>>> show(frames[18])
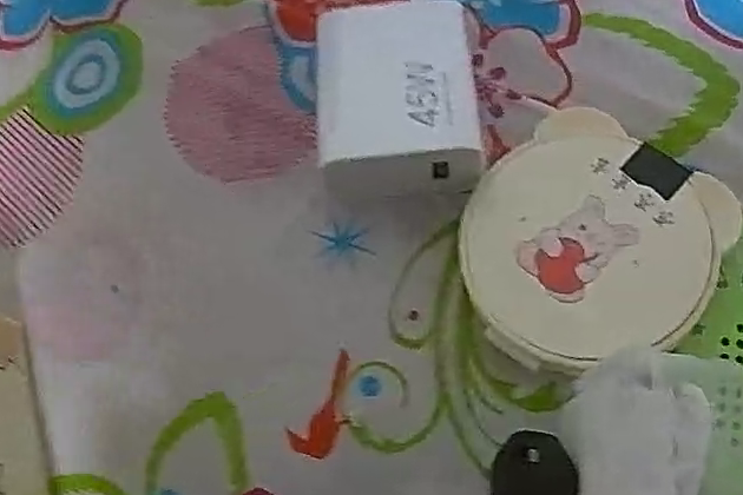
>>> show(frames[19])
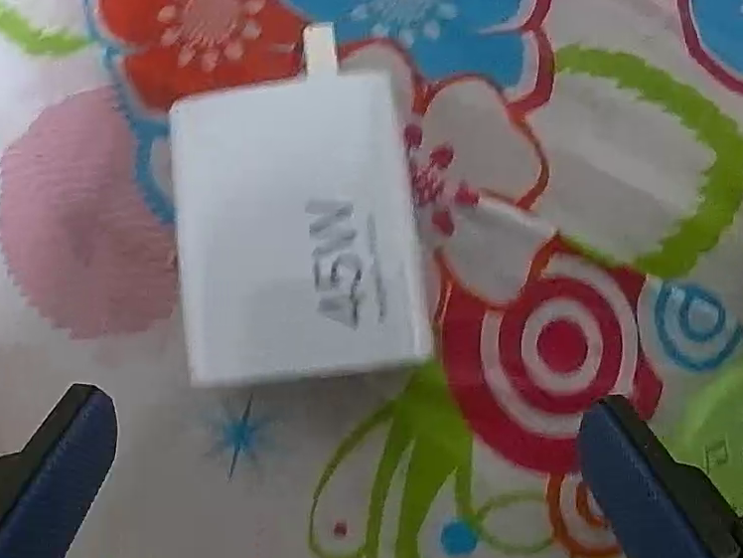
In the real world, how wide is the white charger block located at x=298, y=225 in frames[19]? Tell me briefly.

0.045 m or so.

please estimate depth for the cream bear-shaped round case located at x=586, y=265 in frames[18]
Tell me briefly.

0.198 m, roughly.

